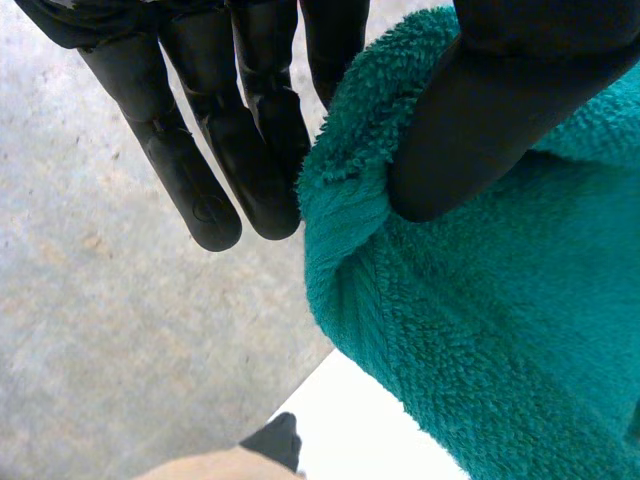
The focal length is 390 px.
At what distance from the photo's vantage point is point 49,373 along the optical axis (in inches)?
22.88

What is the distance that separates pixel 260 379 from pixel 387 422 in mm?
296

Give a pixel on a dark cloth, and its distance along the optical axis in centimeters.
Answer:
(275, 440), 51.9 centimeters

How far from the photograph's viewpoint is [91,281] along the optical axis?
1.978ft

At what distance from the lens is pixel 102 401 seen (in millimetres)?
599

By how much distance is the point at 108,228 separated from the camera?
61.3 centimetres

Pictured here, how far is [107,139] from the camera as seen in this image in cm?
61.9

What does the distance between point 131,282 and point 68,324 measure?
0.352 ft

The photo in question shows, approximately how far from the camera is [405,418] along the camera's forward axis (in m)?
0.419

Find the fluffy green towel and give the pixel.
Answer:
(479, 319)

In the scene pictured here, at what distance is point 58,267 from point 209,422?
340 millimetres

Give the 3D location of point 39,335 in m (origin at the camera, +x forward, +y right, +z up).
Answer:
(0.580, -0.420, -0.138)

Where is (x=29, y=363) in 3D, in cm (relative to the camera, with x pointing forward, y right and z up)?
(57.5, -43.1, -17.8)

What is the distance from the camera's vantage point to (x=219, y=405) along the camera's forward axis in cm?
64.8

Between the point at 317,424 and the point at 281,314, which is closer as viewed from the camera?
the point at 317,424

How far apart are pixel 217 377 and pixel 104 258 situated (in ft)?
0.862

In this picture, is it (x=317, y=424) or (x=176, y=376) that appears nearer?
(x=317, y=424)

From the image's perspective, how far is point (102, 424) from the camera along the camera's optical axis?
0.597 meters

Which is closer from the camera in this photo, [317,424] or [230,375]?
[317,424]
